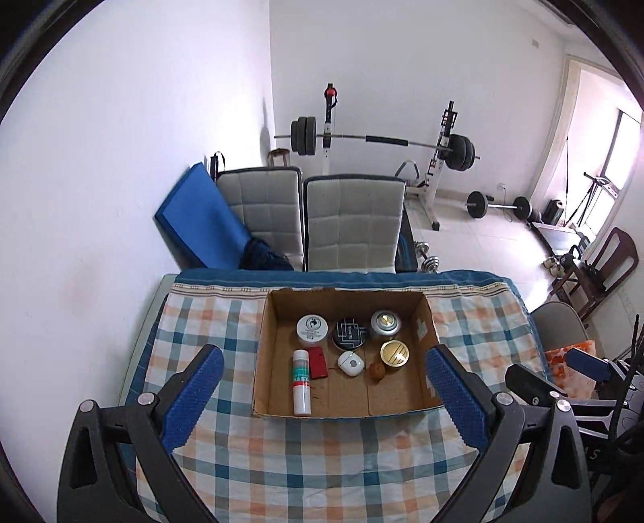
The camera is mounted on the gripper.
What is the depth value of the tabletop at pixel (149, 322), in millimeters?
565 millimeters

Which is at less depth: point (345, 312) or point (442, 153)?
point (345, 312)

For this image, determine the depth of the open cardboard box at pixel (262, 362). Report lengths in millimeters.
419 millimeters

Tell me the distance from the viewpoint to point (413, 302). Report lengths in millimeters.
527 millimeters

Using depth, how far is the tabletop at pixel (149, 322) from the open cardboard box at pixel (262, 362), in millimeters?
408 millimeters

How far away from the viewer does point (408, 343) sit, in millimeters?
532 millimeters

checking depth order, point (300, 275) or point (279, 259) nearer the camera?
point (300, 275)

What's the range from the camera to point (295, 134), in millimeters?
1554 millimeters

